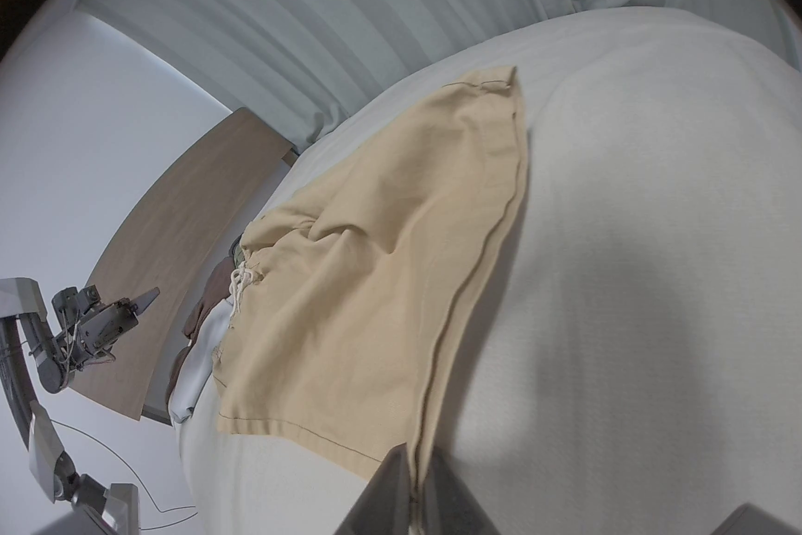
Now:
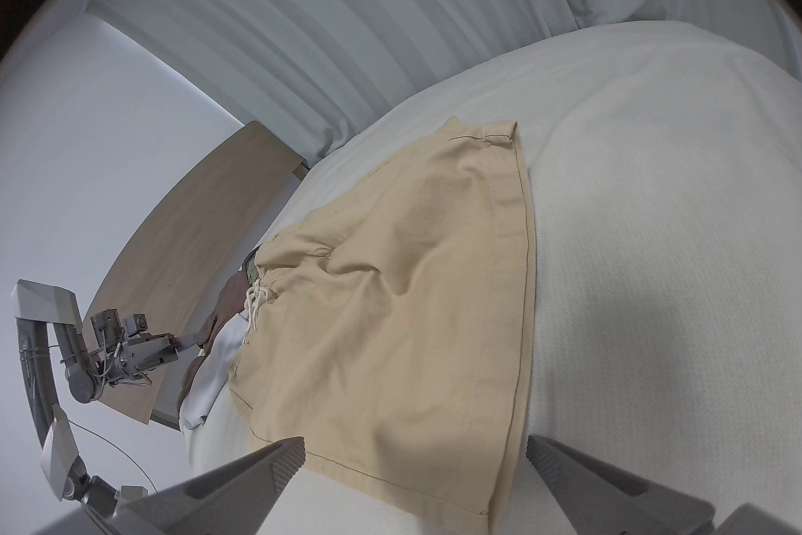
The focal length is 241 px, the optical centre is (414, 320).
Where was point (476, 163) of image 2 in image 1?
[471, 112]
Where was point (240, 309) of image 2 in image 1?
[226, 294]
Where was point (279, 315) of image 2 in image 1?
[263, 295]
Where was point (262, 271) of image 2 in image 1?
[248, 253]
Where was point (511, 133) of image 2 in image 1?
[510, 78]
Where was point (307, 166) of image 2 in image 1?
[297, 151]
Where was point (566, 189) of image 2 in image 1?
[572, 138]
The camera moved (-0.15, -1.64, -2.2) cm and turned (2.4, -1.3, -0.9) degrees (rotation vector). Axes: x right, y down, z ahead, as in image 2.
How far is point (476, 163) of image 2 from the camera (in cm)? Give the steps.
In image 1: (471, 112)
Lens distortion: too large to triangulate
Estimated depth ~ 14.3 cm
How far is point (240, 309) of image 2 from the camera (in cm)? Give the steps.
In image 1: (226, 294)
Lens distortion: too large to triangulate
Estimated depth ~ 44.9 cm
